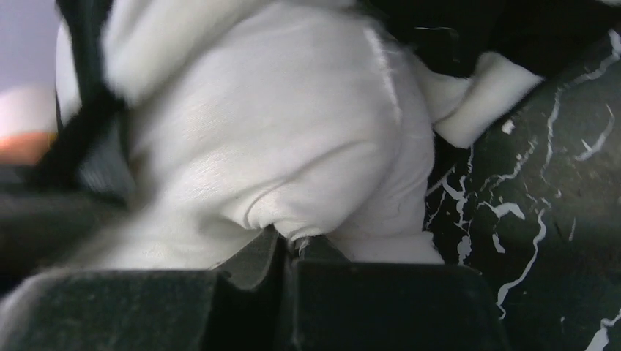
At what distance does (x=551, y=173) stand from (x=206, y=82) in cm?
17.6

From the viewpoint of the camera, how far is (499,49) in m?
0.161

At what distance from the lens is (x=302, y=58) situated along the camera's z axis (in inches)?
4.64

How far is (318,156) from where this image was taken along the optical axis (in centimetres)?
11.5

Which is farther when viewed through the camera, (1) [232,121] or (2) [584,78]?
(2) [584,78]

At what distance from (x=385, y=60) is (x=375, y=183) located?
51 mm

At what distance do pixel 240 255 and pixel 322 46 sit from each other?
3.23 inches

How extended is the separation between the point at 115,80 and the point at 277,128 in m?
0.058

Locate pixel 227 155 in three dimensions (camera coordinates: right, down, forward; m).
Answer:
(-0.031, -0.009, 0.116)

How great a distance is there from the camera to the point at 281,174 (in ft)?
0.376

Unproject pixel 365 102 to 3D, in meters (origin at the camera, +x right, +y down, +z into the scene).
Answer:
(0.021, -0.029, 0.121)

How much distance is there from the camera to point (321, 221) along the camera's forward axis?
116 millimetres

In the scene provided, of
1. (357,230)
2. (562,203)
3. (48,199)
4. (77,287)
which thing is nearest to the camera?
(77,287)

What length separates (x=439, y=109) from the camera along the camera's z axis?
0.176 metres

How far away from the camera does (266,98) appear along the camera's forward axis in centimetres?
11.5

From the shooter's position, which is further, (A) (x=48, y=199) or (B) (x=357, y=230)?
(B) (x=357, y=230)

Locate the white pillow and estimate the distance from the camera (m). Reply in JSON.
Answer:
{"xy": [278, 140], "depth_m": 0.115}

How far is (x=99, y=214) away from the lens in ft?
0.359
